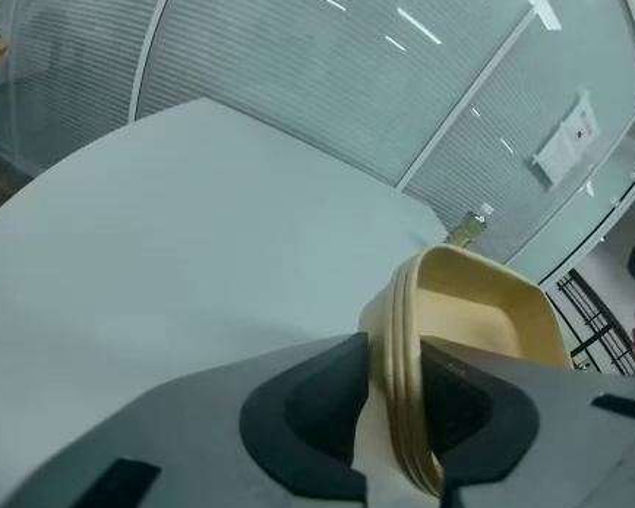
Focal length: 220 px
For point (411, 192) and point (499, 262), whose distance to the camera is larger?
Point (499, 262)
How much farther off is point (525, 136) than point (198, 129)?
About 0.122 m
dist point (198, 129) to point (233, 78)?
About 0.277 m
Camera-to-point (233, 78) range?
About 0.589 m
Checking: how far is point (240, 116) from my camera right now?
About 0.637 m
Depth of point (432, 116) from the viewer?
About 0.625 m
